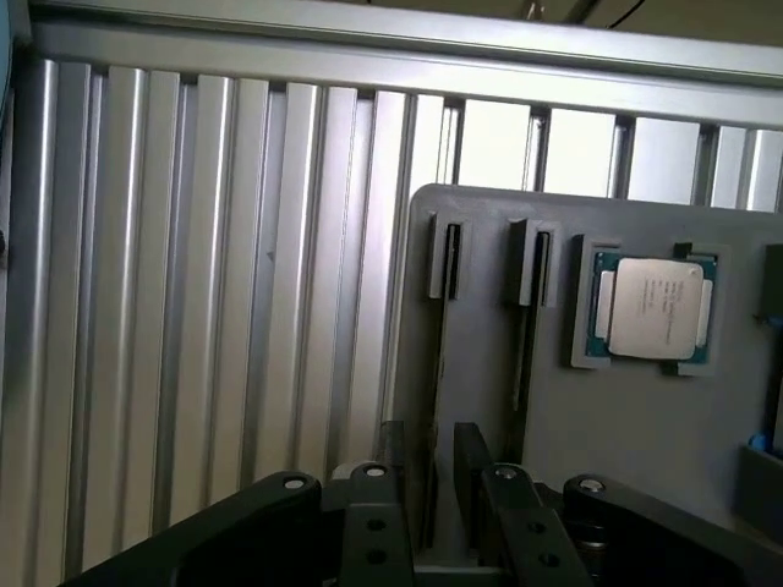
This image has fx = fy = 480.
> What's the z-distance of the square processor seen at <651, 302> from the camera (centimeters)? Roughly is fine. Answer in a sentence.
From the lens, the square processor seen at <651, 302> is about 20 cm away.
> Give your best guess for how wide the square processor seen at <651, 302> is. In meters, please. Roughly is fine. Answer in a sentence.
The estimated width of the square processor seen at <651, 302> is 0.05 m.
